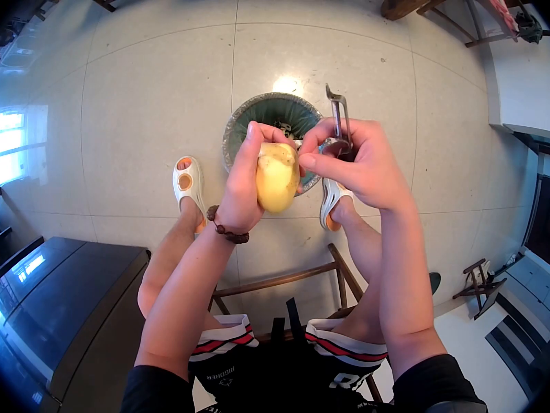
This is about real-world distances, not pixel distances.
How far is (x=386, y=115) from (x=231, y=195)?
801 mm

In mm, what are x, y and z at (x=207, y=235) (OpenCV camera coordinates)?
(-77, 33, 232)

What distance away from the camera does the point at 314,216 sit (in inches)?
33.15

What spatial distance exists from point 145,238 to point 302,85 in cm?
92.3

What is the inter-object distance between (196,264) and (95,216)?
99.5 centimetres

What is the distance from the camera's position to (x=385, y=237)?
0.793ft

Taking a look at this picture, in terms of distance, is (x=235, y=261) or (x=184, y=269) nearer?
(x=184, y=269)

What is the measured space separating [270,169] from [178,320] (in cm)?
22.9

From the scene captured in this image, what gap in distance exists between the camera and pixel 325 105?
0.714 m

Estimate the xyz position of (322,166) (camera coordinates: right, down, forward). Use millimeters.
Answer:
(45, -38, 195)

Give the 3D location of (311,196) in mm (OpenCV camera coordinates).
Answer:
(143, -39, 813)

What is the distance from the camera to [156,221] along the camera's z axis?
816mm

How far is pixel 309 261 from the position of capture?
0.911m

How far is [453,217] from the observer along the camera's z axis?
88.8cm

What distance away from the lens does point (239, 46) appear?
0.615 metres

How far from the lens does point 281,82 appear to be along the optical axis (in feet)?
2.200

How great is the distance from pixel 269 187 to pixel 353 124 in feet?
0.361

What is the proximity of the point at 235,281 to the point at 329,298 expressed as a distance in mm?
492

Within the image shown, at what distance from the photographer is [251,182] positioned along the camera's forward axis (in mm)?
203
